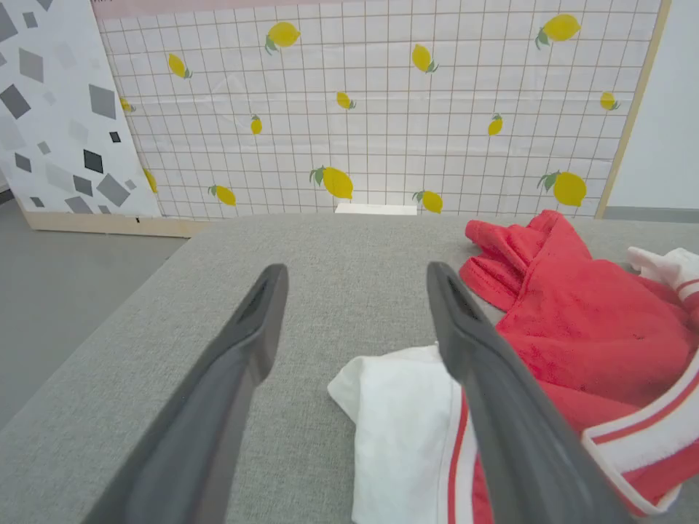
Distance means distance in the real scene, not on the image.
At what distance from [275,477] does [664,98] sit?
1.24 m

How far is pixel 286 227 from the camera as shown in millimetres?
443

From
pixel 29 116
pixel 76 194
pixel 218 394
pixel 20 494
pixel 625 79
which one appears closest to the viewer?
pixel 218 394

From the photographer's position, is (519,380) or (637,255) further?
(637,255)

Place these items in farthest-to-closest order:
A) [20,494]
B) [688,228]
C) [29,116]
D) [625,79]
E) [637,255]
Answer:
1. [29,116]
2. [625,79]
3. [688,228]
4. [637,255]
5. [20,494]

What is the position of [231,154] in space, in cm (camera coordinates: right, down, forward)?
(-32.4, -29.8, 95.9)

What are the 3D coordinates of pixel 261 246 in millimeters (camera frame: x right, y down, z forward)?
(-101, -19, 404)

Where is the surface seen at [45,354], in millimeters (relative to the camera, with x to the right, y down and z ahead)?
(-699, 213, 785)

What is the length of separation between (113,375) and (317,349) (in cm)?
15.8

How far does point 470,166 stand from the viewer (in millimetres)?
888

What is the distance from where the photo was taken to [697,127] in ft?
3.02

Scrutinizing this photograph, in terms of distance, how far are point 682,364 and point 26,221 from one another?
1.90 metres

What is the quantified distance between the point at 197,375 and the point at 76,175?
133.4cm

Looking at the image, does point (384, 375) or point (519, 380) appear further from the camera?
point (384, 375)

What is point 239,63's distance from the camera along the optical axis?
819 millimetres

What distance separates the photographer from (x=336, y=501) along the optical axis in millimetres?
184

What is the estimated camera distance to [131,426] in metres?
0.23

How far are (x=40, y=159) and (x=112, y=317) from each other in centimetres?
110.5

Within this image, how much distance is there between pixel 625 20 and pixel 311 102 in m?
0.68

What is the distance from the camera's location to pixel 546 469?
5.6cm

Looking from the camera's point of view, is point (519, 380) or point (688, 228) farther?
point (688, 228)

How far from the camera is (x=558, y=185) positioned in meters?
0.88

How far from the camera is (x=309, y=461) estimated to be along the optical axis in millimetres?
201
